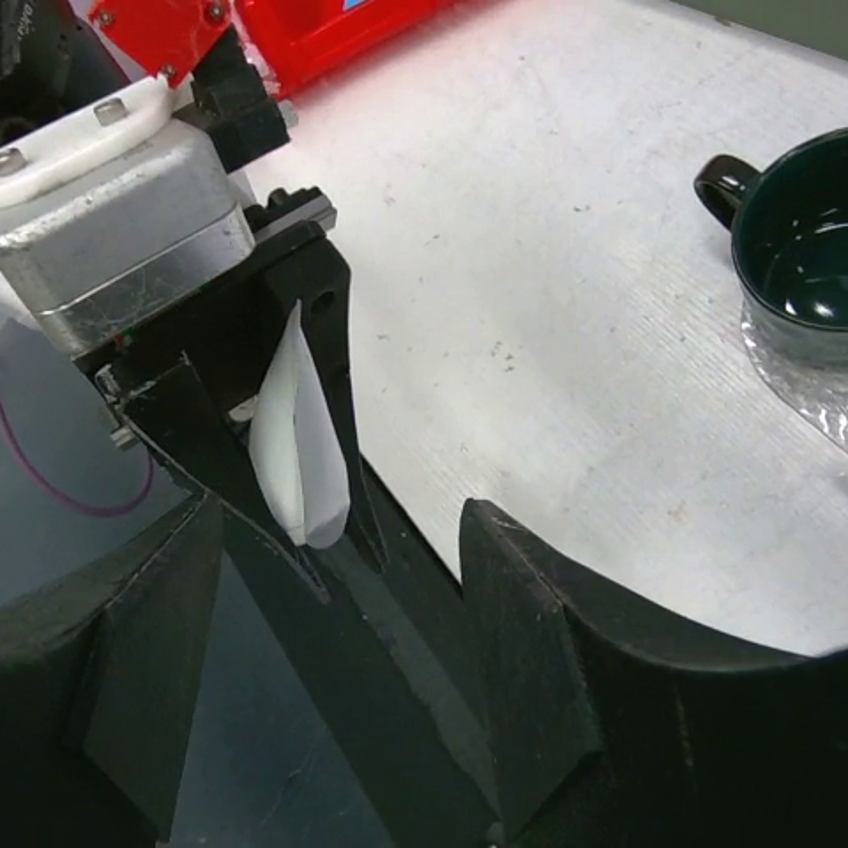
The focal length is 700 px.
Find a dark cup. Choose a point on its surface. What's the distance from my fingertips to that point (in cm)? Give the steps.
Where the fingertips would meet: pixel (337, 509), depth ~ 14.9 cm
Dark cup: pixel (824, 225), depth ~ 34.6 cm
Forward = object depth - fingertip depth = 34.6 - 14.9 = 19.7 cm
Right of the fingertips ~ 24.1 cm
Down from the fingertips ~ -11.8 cm
Total distance = sqrt(forward**2 + right**2 + down**2) = sqrt(19.7**2 + 24.1**2 + (-11.8)**2) = 33.3 cm
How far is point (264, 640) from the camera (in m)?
0.514
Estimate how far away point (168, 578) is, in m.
0.104
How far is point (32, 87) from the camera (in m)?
0.178
